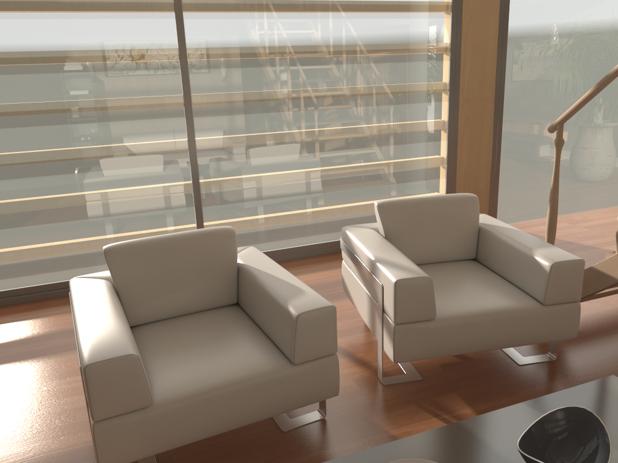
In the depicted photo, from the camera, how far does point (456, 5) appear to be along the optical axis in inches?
166

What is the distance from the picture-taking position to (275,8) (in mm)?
3724

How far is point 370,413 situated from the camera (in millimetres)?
2283

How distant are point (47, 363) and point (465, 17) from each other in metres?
3.84

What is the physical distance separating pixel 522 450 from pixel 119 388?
1211 mm

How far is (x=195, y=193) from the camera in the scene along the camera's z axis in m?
3.84

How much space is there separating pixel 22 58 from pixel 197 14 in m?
1.12

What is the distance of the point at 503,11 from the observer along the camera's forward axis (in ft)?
14.4

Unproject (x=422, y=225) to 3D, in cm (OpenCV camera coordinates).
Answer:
(60, -3, 285)

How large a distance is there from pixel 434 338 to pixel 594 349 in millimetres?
1014

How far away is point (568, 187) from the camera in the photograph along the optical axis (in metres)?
5.13

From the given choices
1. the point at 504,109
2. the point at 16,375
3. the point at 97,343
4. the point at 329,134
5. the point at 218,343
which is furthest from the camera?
the point at 504,109

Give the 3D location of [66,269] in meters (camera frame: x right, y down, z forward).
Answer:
(-1.67, 0.26, 3.68)

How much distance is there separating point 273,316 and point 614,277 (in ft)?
5.35

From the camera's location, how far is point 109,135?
3.57m

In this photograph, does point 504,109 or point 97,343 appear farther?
point 504,109

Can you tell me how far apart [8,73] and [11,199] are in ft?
2.59

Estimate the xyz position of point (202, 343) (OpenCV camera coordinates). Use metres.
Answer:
(-0.42, 0.44, 2.10)

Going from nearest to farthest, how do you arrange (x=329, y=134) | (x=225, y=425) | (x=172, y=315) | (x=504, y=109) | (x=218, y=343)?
1. (x=225, y=425)
2. (x=218, y=343)
3. (x=172, y=315)
4. (x=329, y=134)
5. (x=504, y=109)

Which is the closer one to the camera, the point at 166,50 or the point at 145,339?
the point at 145,339

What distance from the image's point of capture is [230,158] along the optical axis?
3872mm

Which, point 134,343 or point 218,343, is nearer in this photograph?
point 134,343

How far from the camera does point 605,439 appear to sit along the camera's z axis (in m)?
1.49
